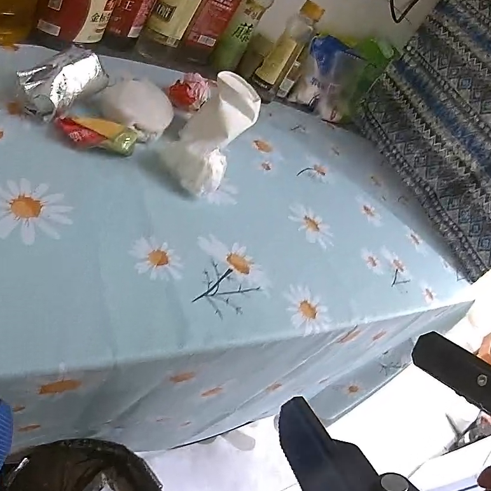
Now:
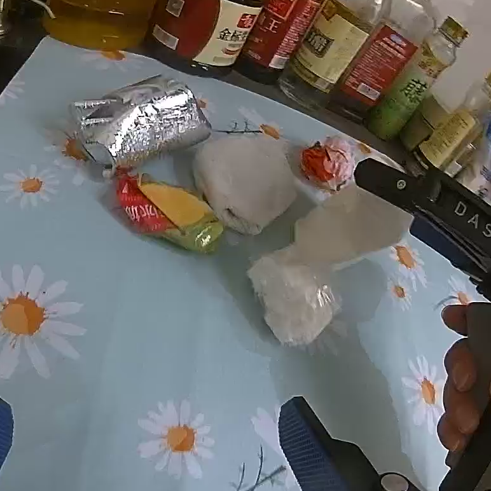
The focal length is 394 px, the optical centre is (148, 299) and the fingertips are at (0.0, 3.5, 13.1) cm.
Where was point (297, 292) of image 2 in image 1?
[199, 158]
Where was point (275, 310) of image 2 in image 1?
[187, 174]
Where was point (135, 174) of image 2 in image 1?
[65, 116]
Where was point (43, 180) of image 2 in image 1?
[3, 130]
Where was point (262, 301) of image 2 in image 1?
[177, 173]
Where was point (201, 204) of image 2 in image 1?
[116, 124]
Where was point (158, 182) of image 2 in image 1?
[83, 118]
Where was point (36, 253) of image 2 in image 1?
[19, 171]
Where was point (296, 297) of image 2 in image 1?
[199, 161]
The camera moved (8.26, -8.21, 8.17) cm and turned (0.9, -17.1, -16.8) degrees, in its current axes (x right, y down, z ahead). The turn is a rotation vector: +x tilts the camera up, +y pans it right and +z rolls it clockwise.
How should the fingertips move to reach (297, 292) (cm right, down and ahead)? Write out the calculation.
In image 1: (199, 158)
Lens distortion: too large to triangulate
Depth ≈ 21.0 cm
Right of the camera ≈ 8.4 cm
Down from the camera ≈ -0.4 cm
From the fingertips = (right, down, depth) - fingertips = (8.4, -0.4, 21.0) - (0.0, 3.5, 13.1) = (8.4, -3.9, 7.9) cm
If I closed now, would that point be between the fingertips? no
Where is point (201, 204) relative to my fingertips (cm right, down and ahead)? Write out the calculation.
In image 1: (116, 124)
Lens distortion: large, but it has little effect on this depth
Corrected for the turn = (116, 124) rotated by (-0.9, 17.1, 16.8) degrees = (287, 140)
Parallax in x = 287 - 201 = 86 px
Pixels from centre = 287 - 148 = 139 px
Depth = (focal length · move right - pixels from centre · move ahead) / parallax = (394 · 8.26 - 139 · 8.17) / 86 = (3254.44 - 1135.63) / 86 = 2118.81 / 86 = 24.6 cm
Right of the camera ≈ 3.4 cm
Down from the camera ≈ -6.1 cm
From the fingertips = (right, down, depth) - fingertips = (3.4, -6.1, 24.6) - (0.0, 3.5, 13.1) = (3.4, -9.6, 11.5) cm
If I closed now, would that point be between the fingertips? no
